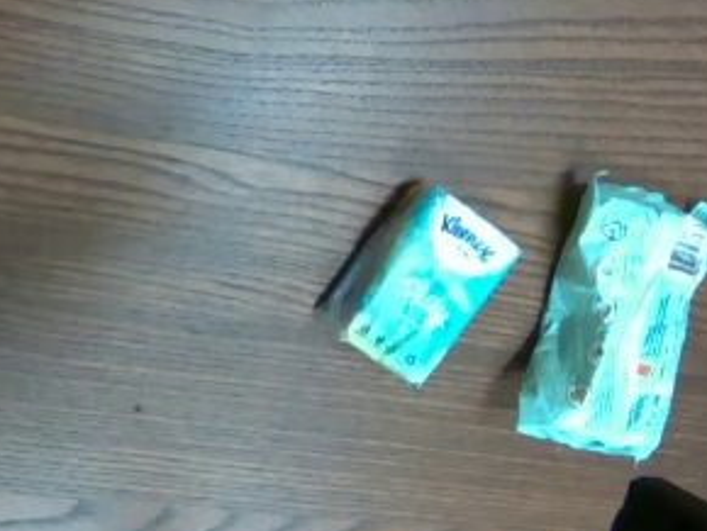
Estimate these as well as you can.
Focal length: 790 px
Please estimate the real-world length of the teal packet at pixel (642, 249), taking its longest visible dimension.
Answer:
about 11.5 cm
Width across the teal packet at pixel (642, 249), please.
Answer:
about 6.1 cm
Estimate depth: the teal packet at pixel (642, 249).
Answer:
about 34.3 cm
